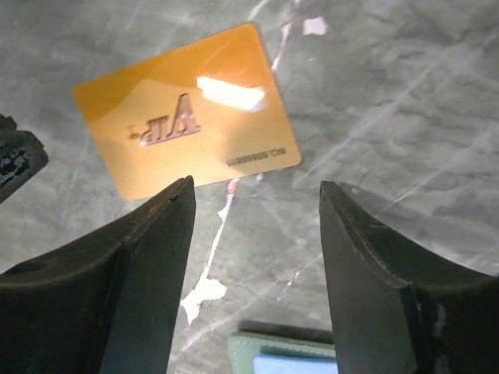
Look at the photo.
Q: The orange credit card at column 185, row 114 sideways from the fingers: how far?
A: left: 2.7 cm
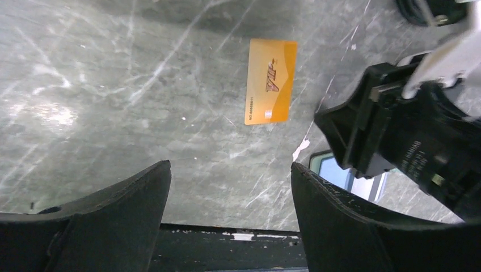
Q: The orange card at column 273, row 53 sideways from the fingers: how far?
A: right: 3.8 cm
